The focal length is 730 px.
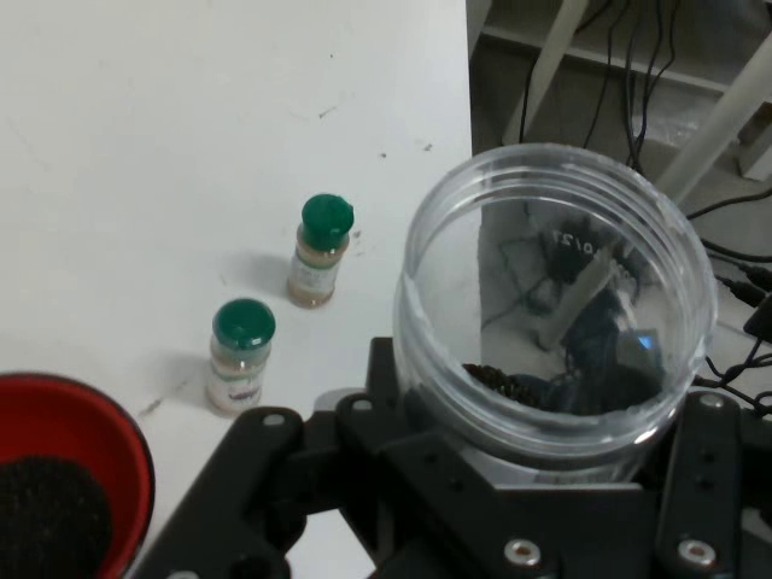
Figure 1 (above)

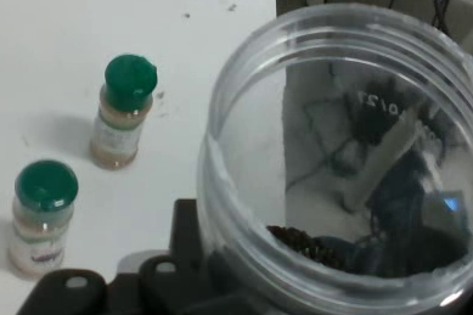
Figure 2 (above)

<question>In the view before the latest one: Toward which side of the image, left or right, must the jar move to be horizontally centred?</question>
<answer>Right.</answer>
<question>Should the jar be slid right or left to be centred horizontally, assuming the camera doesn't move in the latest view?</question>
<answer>Right.</answer>
